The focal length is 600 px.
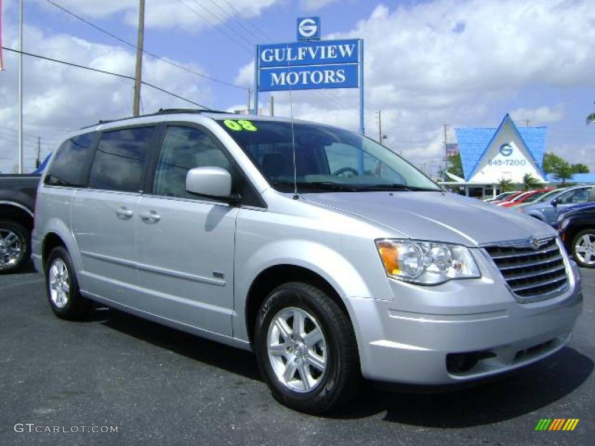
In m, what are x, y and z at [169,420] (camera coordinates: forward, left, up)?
(3.44, 0.74, -1.14)

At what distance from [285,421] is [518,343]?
1.36m

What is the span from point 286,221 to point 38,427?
183 cm

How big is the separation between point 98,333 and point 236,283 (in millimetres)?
2262

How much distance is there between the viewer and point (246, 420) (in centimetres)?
342

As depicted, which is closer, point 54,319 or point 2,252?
point 54,319

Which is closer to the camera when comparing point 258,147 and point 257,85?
point 258,147

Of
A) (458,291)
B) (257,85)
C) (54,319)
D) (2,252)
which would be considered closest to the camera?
(458,291)

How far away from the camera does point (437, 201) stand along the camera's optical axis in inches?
157

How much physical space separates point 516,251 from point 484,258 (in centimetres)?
30

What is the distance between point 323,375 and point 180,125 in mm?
2304

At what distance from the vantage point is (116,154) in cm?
524

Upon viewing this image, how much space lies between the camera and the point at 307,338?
342 centimetres

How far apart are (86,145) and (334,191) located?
2988 mm

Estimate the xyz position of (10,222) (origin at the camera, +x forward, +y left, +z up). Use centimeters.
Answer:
(897, 432, 1)

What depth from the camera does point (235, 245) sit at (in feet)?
12.5

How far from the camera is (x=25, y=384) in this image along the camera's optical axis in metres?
4.07

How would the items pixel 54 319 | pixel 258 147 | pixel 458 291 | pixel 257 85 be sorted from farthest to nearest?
pixel 257 85
pixel 54 319
pixel 258 147
pixel 458 291

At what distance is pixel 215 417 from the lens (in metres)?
3.47

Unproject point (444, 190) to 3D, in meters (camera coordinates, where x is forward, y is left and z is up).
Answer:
(4.77, -1.17, 0.26)

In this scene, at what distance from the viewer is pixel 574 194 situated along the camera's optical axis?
50.9ft

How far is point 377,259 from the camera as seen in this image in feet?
10.2

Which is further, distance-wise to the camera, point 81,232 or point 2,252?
point 2,252
